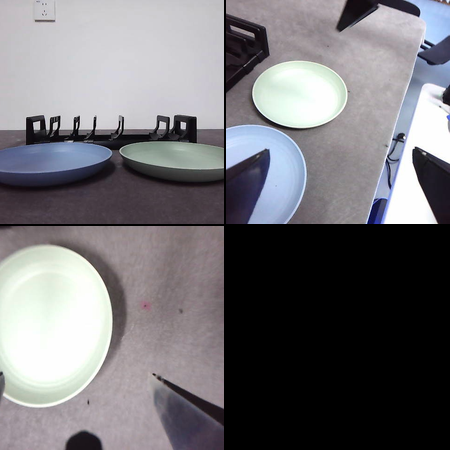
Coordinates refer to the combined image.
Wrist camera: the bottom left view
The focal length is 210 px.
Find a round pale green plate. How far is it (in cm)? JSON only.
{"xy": [43, 324], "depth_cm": 28.4}
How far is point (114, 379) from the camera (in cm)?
24.7
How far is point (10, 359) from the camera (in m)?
0.301
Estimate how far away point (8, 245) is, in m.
0.314
